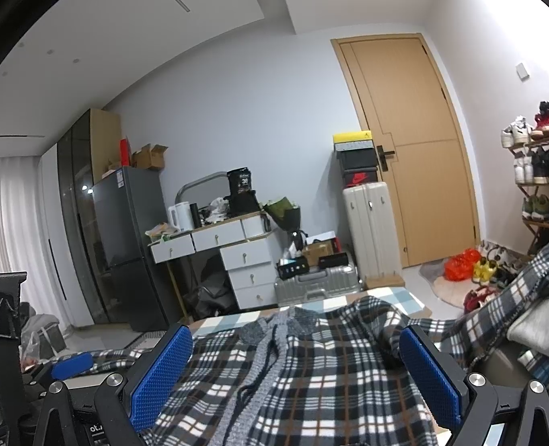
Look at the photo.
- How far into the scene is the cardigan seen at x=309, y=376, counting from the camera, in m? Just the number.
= 0.34
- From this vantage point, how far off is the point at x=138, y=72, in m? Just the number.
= 1.90
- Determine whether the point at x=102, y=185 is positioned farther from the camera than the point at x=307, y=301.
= Yes
